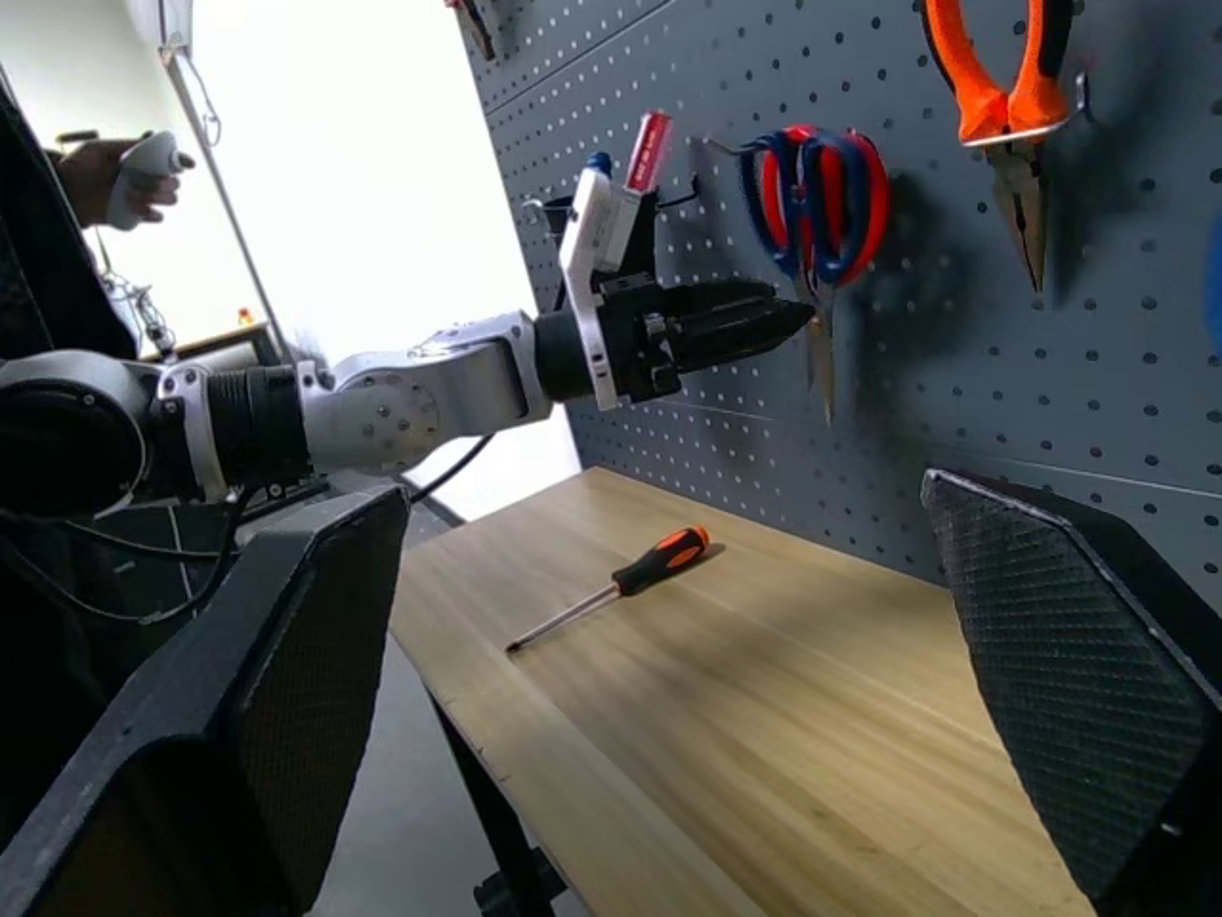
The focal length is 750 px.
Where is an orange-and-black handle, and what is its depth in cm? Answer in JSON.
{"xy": [676, 553], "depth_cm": 59.7}
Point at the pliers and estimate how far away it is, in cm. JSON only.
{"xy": [1003, 123], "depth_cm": 29.8}
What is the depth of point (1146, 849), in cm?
6.4
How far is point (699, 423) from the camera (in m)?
0.65
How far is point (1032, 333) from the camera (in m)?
0.36
